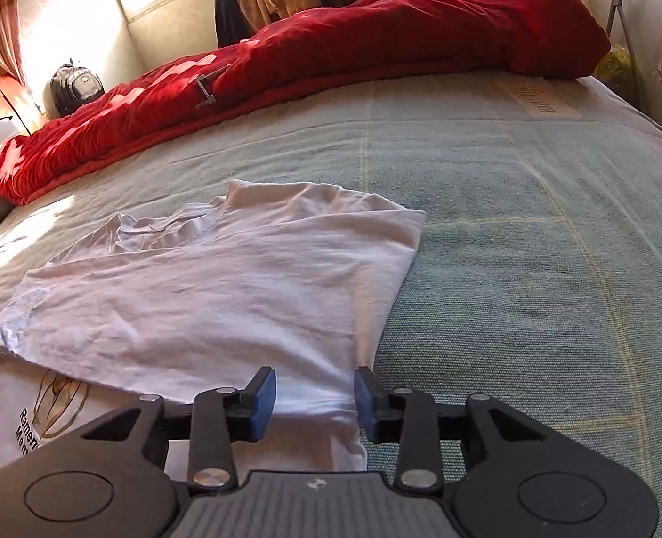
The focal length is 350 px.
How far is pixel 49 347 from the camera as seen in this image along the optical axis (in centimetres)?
22.6

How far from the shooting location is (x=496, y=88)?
0.435 metres

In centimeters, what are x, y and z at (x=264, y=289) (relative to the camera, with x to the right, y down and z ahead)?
(-4.0, 1.2, 21.1)

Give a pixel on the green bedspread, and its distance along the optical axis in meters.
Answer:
(541, 217), 0.226 meters

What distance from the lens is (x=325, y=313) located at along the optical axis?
0.187m

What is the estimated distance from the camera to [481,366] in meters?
0.156

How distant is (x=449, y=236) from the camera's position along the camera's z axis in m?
0.232

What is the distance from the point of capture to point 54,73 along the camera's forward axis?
1240mm

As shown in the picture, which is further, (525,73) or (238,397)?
(525,73)

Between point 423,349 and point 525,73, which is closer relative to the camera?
point 423,349

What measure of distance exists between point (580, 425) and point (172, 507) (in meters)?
0.168

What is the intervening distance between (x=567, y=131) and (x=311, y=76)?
420 millimetres

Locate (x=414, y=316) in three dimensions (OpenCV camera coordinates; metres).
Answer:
(0.045, 0.025, 0.185)

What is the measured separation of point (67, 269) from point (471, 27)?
2.223 ft

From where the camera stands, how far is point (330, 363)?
163 mm

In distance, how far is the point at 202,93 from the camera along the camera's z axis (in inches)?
23.06

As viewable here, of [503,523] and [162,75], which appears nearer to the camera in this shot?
[503,523]

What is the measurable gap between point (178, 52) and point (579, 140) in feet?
8.369
